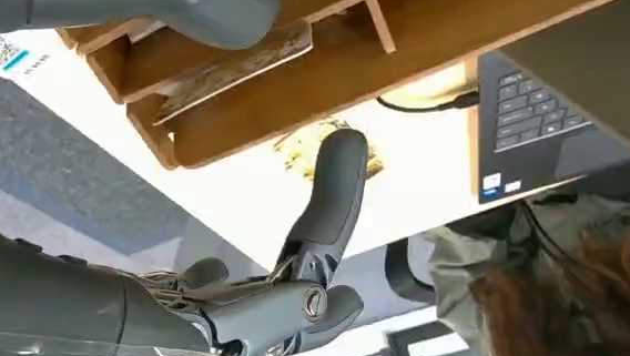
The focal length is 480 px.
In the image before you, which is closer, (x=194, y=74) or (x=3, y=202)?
(x=194, y=74)

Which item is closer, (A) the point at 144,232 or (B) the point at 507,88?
(B) the point at 507,88

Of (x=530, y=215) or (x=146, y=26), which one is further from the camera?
(x=530, y=215)

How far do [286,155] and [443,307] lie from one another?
0.601m

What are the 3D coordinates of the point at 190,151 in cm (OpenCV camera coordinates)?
(-5.3, -1.1, 19.9)

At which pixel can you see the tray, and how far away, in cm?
(493,1), 18.1 cm

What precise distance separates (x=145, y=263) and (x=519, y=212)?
1767mm

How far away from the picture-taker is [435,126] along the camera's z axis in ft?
1.422

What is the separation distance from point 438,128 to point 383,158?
57 mm

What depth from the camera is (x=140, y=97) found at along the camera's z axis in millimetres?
183

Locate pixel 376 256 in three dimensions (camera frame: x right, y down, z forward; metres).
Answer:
(0.304, 0.396, 2.445)

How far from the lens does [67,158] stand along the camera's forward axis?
4.862 feet

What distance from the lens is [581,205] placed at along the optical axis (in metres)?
0.747

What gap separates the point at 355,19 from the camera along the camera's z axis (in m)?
0.200

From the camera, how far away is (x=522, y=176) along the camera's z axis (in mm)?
519

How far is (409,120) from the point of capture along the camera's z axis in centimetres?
42.0

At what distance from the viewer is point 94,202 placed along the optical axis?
169.1cm

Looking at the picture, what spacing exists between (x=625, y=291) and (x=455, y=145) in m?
0.364

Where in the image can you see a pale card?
(239, 69)
